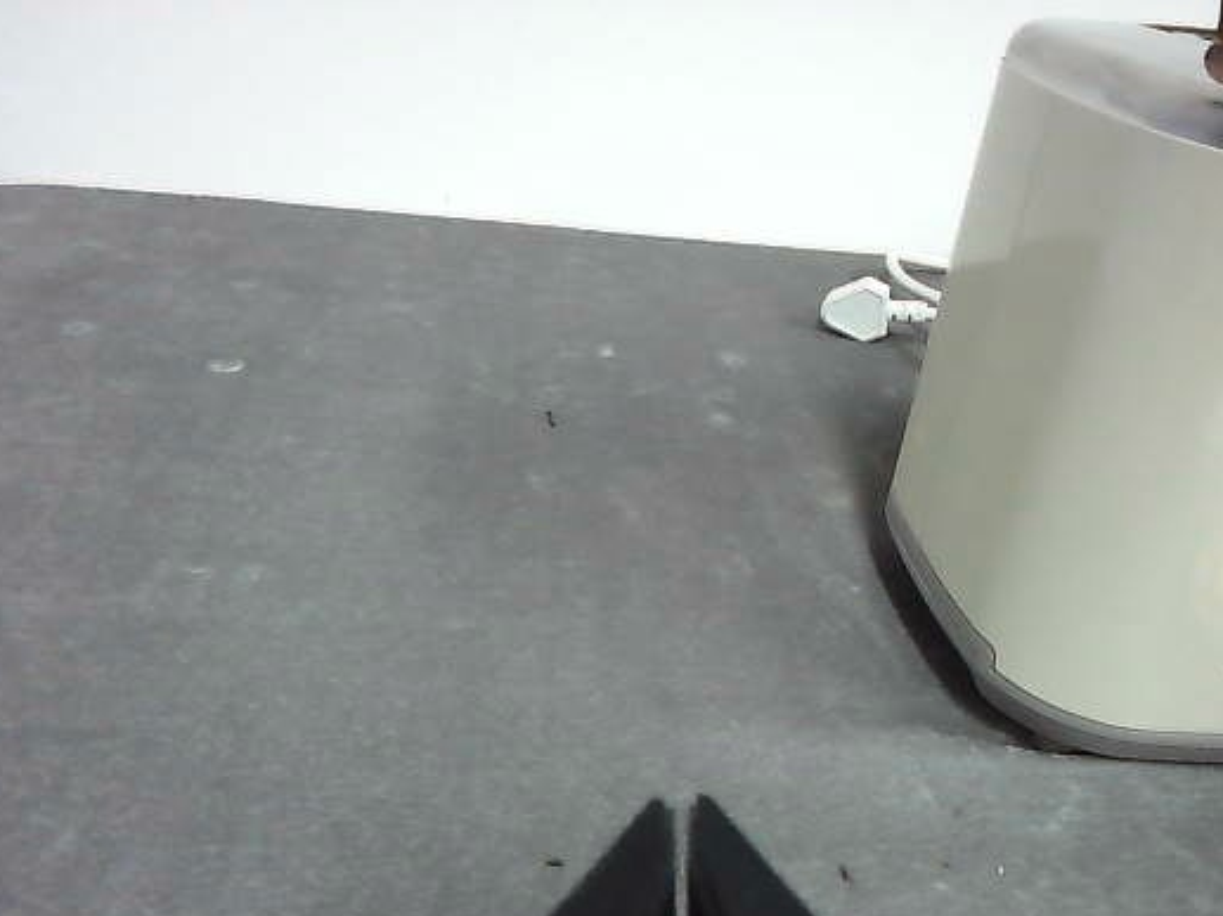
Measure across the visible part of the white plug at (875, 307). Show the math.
True size ≈ 3.4 cm
Edges: (865, 276), (885, 335)
Size in pixels = sqrt((885 - 865)^2 + (335 - 276)^2) = 62 px
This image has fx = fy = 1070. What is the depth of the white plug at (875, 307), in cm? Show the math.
Distance from the camera = focal length * true size / size in pixels = 1070 * 3.4 / 62 = 58.7 cm
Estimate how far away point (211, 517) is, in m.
0.38
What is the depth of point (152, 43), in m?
0.62
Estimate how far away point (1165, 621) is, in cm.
28.2
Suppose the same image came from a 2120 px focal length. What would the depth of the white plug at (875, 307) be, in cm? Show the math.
Distance from the camera = focal length * true size / size in pixels = 2120 * 3.4 / 62 = 116.3 cm
